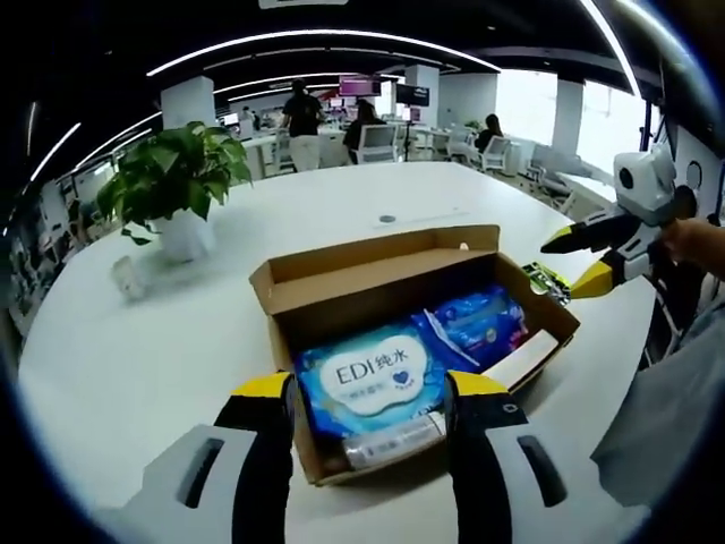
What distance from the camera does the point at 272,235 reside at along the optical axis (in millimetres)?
506

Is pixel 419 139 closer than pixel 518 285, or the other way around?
pixel 518 285

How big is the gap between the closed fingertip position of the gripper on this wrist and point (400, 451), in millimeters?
91

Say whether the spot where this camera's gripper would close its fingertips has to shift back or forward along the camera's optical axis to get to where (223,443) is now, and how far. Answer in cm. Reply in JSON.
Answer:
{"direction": "back", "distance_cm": 8.2}

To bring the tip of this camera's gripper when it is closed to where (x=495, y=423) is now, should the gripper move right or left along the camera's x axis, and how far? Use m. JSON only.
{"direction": "right", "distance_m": 0.048}

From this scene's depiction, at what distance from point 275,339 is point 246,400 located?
4.78 inches

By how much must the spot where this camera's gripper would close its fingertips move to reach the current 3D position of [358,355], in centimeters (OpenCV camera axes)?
(-1.0, 3.9, 11.3)

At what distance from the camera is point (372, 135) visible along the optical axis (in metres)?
2.322

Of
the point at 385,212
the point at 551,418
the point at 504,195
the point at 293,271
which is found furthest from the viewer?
the point at 504,195

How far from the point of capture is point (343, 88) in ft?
8.368

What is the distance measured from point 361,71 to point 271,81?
8.416ft

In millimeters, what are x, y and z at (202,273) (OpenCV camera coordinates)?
(-338, 9, 395)

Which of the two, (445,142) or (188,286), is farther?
(445,142)

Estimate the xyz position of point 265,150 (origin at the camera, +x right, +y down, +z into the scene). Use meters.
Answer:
(-1.490, -1.688, 2.860)

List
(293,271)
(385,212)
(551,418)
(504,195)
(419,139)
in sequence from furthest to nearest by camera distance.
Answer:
1. (419,139)
2. (504,195)
3. (385,212)
4. (293,271)
5. (551,418)

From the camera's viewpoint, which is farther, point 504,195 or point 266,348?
point 504,195

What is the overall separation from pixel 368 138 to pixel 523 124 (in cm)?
408.3

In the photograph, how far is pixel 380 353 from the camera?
0.238 m

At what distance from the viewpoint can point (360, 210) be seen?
1.987 ft

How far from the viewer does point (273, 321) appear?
0.202 metres

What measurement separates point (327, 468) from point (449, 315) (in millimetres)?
196

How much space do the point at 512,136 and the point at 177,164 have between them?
573.7 cm

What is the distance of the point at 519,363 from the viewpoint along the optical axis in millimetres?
183

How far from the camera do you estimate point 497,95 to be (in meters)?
4.011

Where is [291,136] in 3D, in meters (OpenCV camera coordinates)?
(-0.905, -1.518, 2.334)

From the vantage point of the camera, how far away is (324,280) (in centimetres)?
31.7

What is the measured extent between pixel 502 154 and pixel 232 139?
3.630 metres
